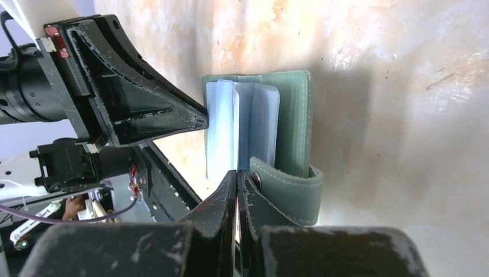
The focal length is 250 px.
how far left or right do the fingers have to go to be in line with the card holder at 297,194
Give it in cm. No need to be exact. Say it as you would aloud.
right three centimetres
